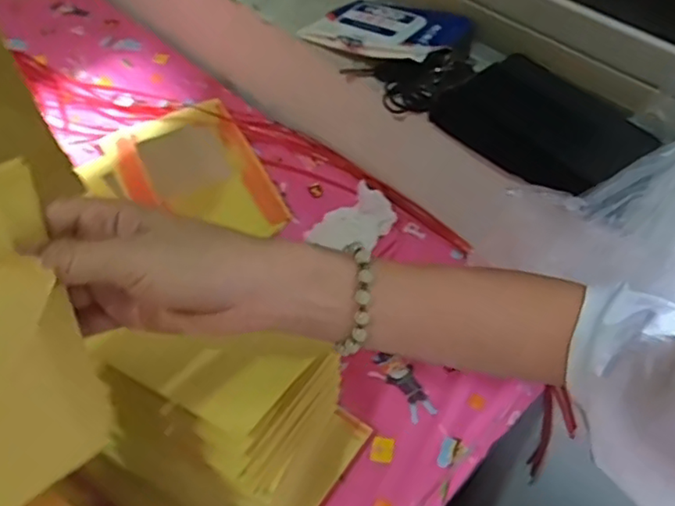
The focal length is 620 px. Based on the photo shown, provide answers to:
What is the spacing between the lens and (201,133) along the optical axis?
30.43 inches

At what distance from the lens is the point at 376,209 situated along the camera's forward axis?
0.673 m

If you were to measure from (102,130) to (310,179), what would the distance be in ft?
0.941

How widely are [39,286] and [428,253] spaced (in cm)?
45.7

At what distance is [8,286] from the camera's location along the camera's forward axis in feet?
0.815

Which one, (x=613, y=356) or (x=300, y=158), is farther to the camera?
(x=300, y=158)

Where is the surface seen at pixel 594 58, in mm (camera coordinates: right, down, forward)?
(235, -178, 554)

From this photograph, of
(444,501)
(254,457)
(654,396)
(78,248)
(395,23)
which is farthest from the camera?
(395,23)

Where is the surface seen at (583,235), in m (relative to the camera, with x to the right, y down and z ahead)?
(0.203, -0.015, 0.507)

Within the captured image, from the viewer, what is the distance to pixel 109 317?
1.089ft

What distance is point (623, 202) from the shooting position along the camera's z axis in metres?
0.485

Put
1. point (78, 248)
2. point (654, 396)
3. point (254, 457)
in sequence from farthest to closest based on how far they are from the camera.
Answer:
point (254, 457)
point (654, 396)
point (78, 248)

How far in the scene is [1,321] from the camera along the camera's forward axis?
0.813 ft

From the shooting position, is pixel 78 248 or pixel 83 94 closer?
pixel 78 248

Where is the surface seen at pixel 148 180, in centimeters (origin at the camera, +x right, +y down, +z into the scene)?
(-22.3, -8.6, 73.9)

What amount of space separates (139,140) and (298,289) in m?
0.528

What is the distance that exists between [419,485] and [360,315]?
10.28 inches

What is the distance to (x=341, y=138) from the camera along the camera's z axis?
0.753 meters

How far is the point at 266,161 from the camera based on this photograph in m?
0.754

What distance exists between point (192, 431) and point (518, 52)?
1.533 ft

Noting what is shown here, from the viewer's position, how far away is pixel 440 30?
0.628m

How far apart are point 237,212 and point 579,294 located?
423mm
